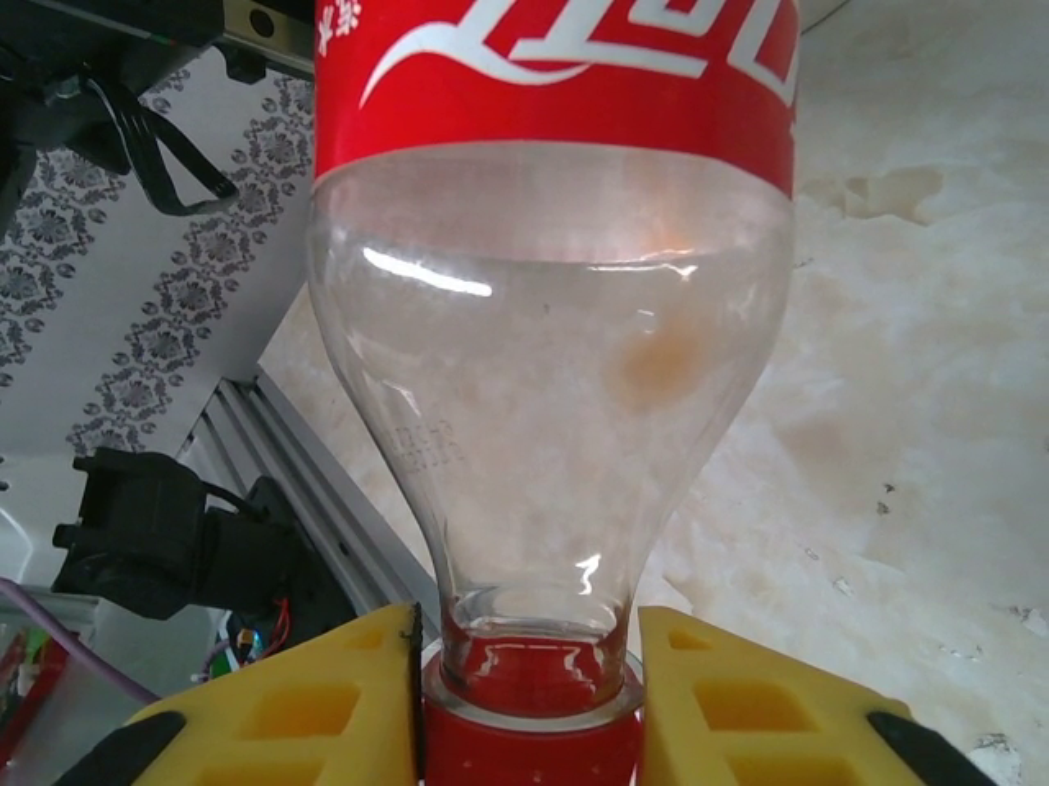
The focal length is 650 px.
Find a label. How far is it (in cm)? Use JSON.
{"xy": [694, 77], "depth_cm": 6.7}
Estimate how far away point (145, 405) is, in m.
0.68
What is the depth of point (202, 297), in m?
0.67
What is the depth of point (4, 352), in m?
0.59
